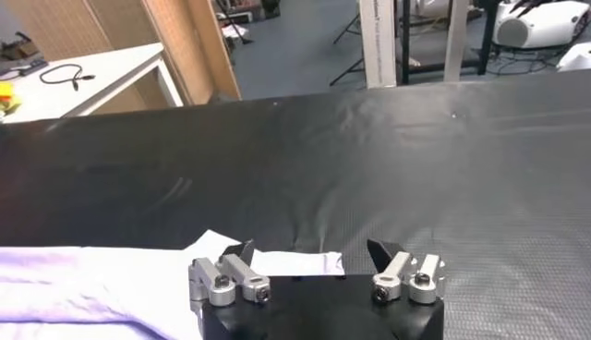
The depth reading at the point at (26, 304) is 0.280 m.
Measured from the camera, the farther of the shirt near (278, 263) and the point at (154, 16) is the point at (154, 16).
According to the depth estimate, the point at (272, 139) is 0.457 m from the camera.
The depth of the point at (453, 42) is 1.227 m.
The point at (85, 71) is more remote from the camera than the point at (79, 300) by 0.806 m.
